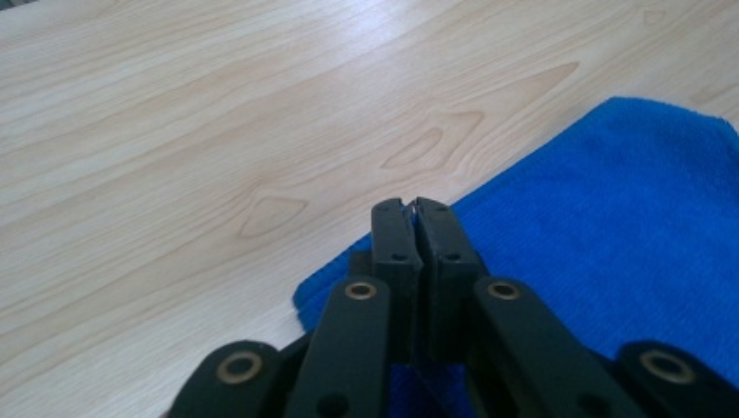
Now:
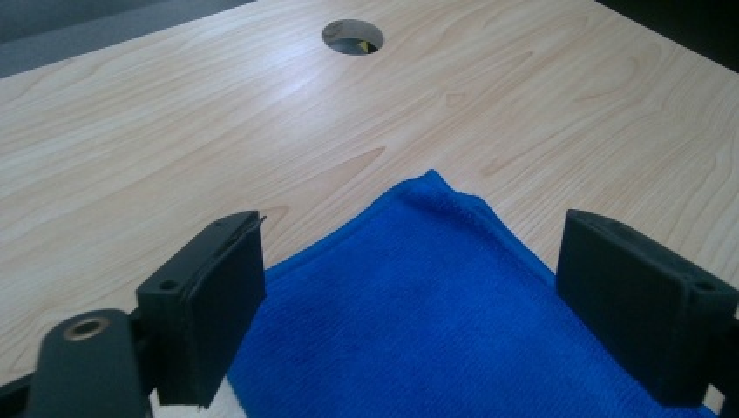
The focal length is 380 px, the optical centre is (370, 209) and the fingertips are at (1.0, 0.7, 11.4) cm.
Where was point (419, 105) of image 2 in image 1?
[613, 20]
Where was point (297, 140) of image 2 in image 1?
[481, 46]
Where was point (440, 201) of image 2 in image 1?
[669, 118]
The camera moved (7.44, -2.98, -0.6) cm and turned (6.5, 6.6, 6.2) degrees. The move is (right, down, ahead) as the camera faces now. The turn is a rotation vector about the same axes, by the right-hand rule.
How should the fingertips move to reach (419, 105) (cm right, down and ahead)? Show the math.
Match in image 1: (613, 20)
Lens distortion: small
With the camera's turn undone = (613, 20) rotated by (-6.5, -6.6, -6.2) degrees = (529, 60)
Parallax in x = 529 - 419 = 110 px
Pixels from centre = 529 - 370 = 159 px
Depth = (focal length × move right - pixels from centre × move ahead) / parallax = (380 × 7.44 - 159 × (-0.6)) / 110 = (2827.2 - (-95.4)) / 110 = 2922.6 / 110 = 26.6 cm
Right of the camera = (x - centre x) × depth / focal length = (419 - 370) × 26.6 / 380 = 3.4 cm
Down from the camera = (y - centre y) × depth / focal length = (105 - 209) × 26.6 / 380 = -7.3 cm
Offset = (right, down, depth) - fingertips = (3.4, -7.3, 26.6) - (1.0, 0.7, 11.4) = (2.4, -8.0, 15.2) cm
Between the fingers? no
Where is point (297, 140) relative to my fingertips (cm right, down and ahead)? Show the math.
Match in image 1: (481, 46)
Lens distortion: small
With the camera's turn undone = (481, 46) rotated by (-6.5, -6.6, -6.2) degrees = (417, 90)
Parallax in x = 417 - 297 = 120 px
Pixels from centre = 417 - 370 = 47 px
Depth = (focal length × move right - pixels from centre × move ahead) / parallax = (380 × 7.44 - 47 × (-0.6)) / 120 = (2827.2 - (-28.2)) / 120 = 2855.4 / 120 = 23.8 cm
Right of the camera = (x - centre x) × depth / focal length = (297 - 370) × 23.8 / 380 = -4.6 cm
Down from the camera = (y - centre y) × depth / focal length = (140 - 209) × 23.8 / 380 = -4.3 cm
Offset = (right, down, depth) - fingertips = (-4.6, -4.3, 23.8) - (1.0, 0.7, 11.4) = (-5.6, -5.0, 12.4) cm
Between the fingers? no
